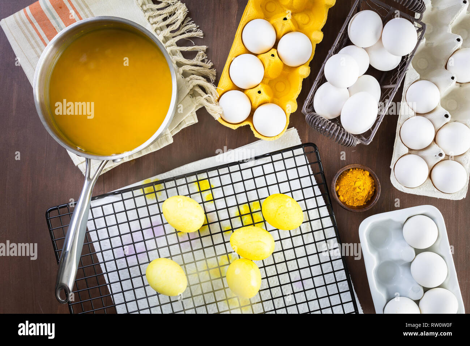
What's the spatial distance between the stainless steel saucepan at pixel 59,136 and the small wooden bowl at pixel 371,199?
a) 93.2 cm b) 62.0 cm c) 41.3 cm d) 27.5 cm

c

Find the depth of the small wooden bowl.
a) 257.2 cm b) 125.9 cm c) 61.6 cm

c

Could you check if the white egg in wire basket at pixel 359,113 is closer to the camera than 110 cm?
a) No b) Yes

b

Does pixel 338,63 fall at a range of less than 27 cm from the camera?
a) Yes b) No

b

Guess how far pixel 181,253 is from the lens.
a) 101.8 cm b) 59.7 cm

b

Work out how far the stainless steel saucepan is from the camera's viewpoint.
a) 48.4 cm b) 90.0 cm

a

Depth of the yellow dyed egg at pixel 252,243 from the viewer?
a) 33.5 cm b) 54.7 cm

b

